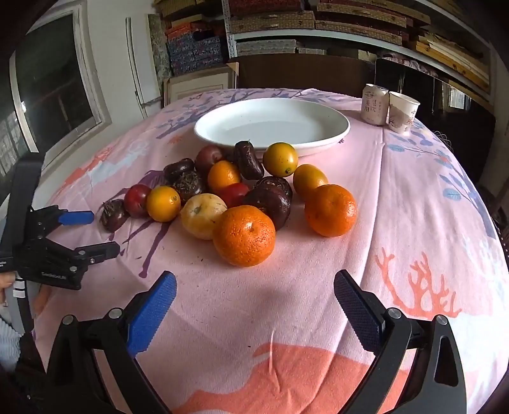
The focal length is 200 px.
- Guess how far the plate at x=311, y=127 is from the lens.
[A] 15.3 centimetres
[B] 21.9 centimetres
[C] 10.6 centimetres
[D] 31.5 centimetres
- [D]
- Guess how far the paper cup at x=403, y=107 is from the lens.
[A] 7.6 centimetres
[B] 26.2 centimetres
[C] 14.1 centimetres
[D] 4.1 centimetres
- [B]
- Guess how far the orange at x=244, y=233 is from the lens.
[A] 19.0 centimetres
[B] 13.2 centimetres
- [B]
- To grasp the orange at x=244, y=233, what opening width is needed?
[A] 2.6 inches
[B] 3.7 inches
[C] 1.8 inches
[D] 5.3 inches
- [C]
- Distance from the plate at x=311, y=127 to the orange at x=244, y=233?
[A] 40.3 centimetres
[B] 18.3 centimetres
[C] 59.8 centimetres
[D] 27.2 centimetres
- [D]
